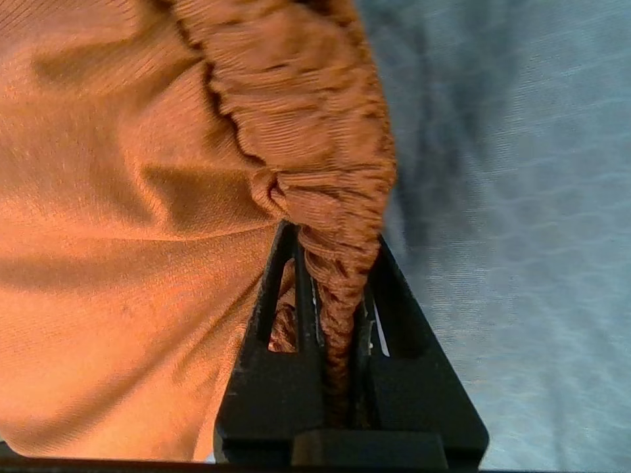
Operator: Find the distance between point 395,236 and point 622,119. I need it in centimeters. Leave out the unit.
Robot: 5.2
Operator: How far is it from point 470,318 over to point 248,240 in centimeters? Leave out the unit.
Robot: 6.6
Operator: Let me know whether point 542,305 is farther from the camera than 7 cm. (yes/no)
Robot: Yes.
